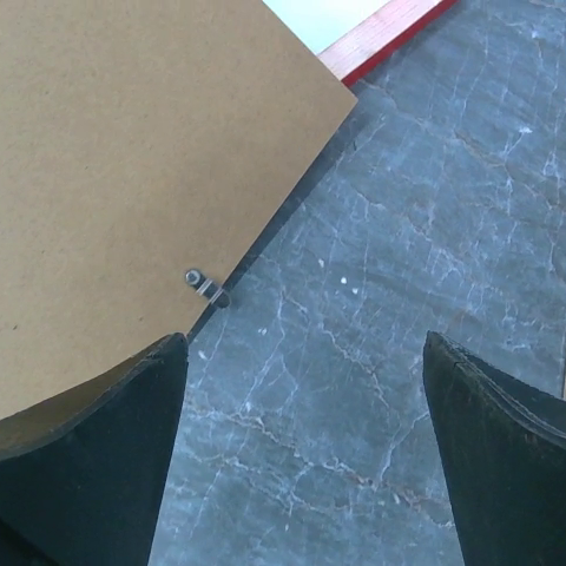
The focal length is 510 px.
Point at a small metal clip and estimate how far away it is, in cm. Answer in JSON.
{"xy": [204, 285], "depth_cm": 22.0}
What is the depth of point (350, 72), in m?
0.238
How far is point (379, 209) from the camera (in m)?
0.250
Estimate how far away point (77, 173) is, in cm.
19.7
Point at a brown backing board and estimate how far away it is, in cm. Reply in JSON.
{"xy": [65, 147], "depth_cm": 19.4}
